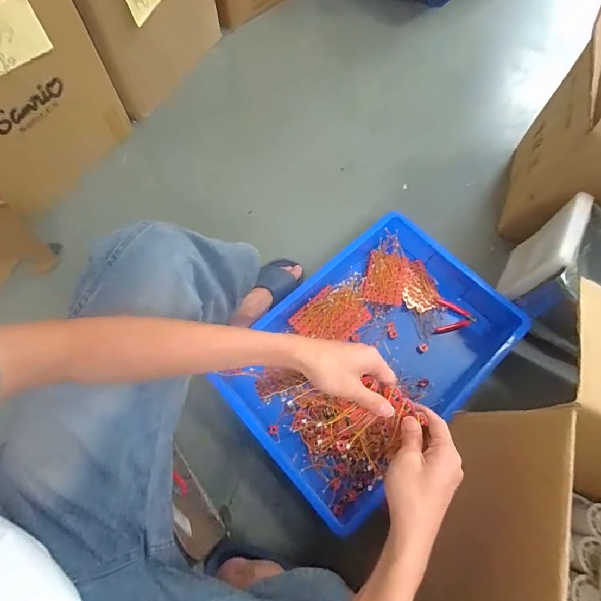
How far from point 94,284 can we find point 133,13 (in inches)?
39.09

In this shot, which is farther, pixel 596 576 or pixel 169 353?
pixel 596 576

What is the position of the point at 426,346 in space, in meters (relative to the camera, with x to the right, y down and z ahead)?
(0.301, 0.110, 0.862)

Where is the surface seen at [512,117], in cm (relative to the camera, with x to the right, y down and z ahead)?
(73.5, -63.5, 123.6)

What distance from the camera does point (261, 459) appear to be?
79.7cm

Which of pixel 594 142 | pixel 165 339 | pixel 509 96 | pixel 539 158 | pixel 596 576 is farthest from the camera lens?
pixel 509 96

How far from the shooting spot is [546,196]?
876mm

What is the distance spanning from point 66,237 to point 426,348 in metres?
1.098

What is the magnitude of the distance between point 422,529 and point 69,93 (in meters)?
1.198

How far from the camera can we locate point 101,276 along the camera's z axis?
39.2cm

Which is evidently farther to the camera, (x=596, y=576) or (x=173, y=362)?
(x=596, y=576)

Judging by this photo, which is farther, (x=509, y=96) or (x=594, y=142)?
(x=509, y=96)

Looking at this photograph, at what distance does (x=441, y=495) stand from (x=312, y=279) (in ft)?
1.850

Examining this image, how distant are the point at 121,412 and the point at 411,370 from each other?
2.083ft

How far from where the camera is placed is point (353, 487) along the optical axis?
0.735m

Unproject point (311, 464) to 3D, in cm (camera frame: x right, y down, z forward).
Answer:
(2.3, 33.4, 74.5)

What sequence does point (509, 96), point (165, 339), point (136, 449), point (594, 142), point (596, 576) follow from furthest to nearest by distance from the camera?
1. point (509, 96)
2. point (594, 142)
3. point (596, 576)
4. point (136, 449)
5. point (165, 339)

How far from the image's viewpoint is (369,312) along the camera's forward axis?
88.3 cm

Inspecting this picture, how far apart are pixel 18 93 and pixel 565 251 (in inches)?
48.91

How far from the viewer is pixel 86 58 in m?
0.895

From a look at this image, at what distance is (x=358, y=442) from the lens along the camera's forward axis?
29.70 inches

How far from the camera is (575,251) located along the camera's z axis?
699mm

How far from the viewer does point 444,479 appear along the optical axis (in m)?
0.337
